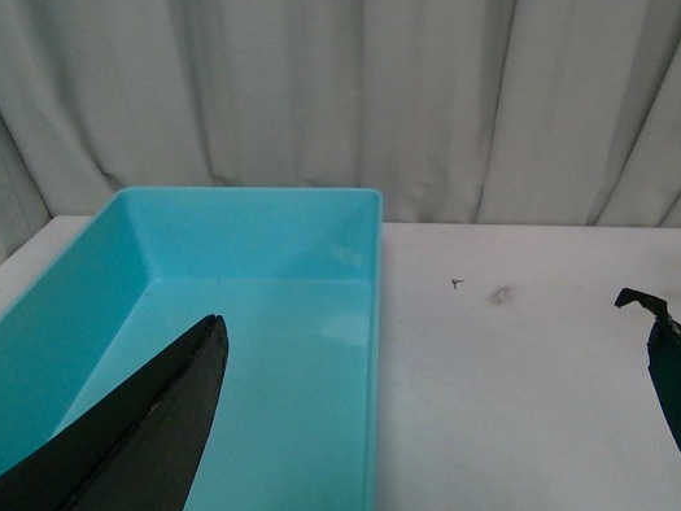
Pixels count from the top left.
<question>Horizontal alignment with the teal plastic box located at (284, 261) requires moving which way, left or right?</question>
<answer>Left.</answer>
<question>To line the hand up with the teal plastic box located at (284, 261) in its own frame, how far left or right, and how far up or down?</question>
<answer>Left: 0.101 m; down: 0.225 m.</answer>
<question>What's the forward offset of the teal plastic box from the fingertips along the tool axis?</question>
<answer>Approximately 0.332 m.</answer>
